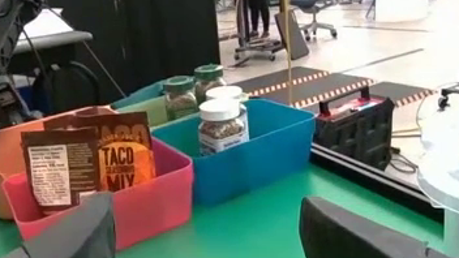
Operator: Does the blue tray located at 248,167 lie closer than 70 centimeters to the tips of the claw? Answer in JSON.
Robot: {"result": true}
Operator: How far away from the viewer does the pink tray located at 153,206 sit (cm)? Answer in JSON.
Robot: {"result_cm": 42.6}
Operator: how far sideways is the pink tray located at 153,206 from the tool tip
Measure in cm. Answer in JSON. Count right as positive.
Robot: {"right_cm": -3.1}
